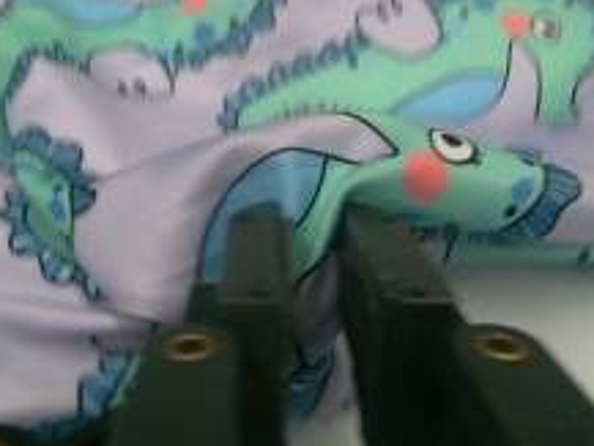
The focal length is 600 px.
depth from camera for pixel column 494, row 242

around 4.5 inches

For this image, determine the depth of pixel column 195, row 258.

around 4.1 inches

Is it pixel column 192, row 190 or pixel column 524, row 6 that's farther from the camera?

pixel column 524, row 6

How far off is pixel column 485, row 261 from whoever took this picture?

around 5.0 inches

What is the depth value of pixel column 102, row 50?

around 6.5 inches

Please give distance of pixel column 195, row 258 from pixel column 485, row 261.

around 2.4 inches

Estimate how far from the lens pixel column 463, row 160 is.

around 4.0 inches

Please give distance of pixel column 463, row 160 from pixel column 102, row 50.

around 4.4 inches

